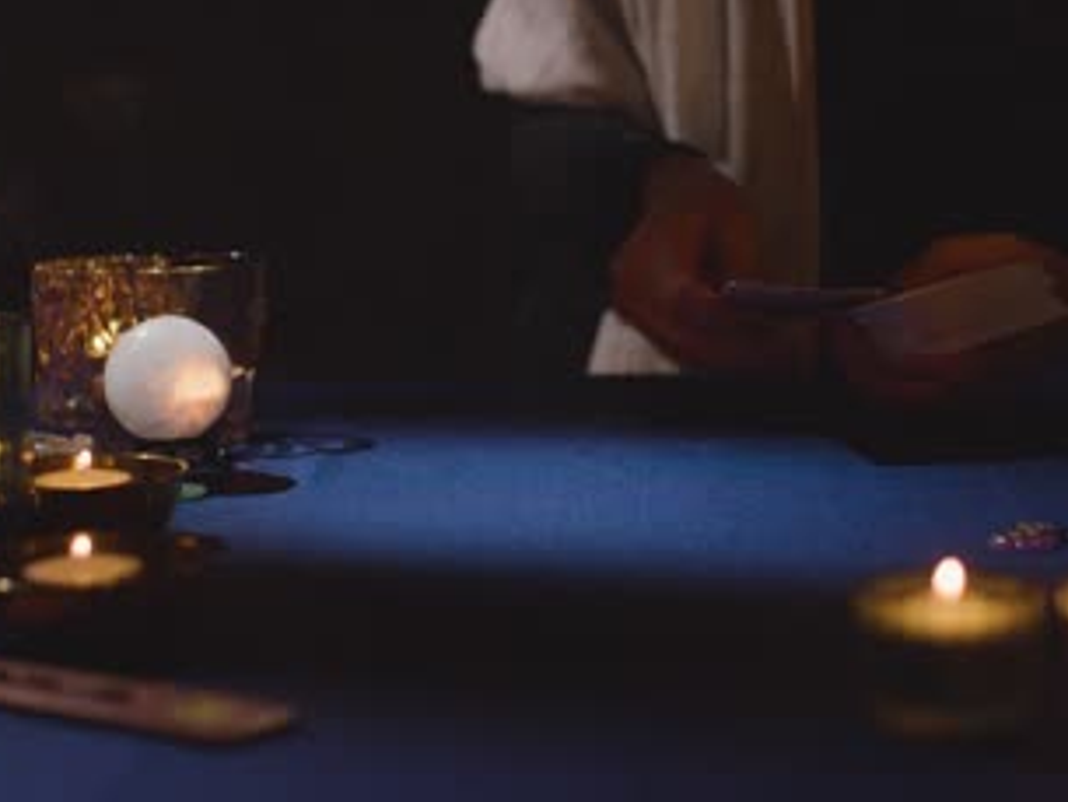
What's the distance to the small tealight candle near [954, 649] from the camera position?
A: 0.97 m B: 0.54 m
A

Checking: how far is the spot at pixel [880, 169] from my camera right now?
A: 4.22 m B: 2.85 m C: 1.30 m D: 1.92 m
D

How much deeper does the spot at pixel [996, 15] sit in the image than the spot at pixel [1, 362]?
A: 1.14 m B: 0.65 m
B

